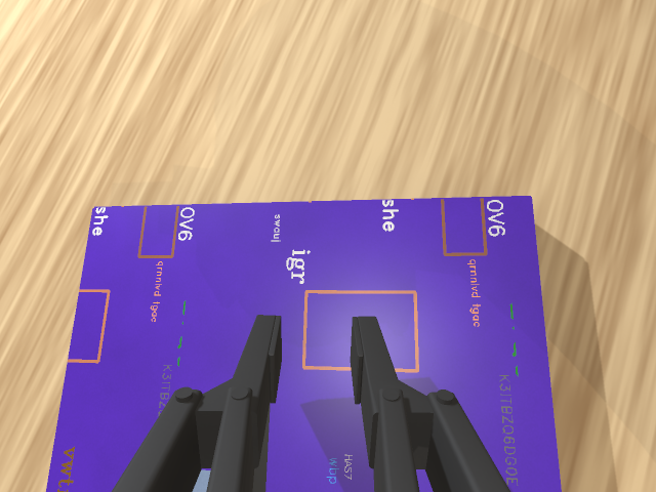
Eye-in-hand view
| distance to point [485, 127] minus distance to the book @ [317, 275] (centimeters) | 2.9 |
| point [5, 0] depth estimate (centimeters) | 28.2 |
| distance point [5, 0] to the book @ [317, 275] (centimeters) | 29.5 |
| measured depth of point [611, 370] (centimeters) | 18.0 |
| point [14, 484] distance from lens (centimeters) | 20.3 |
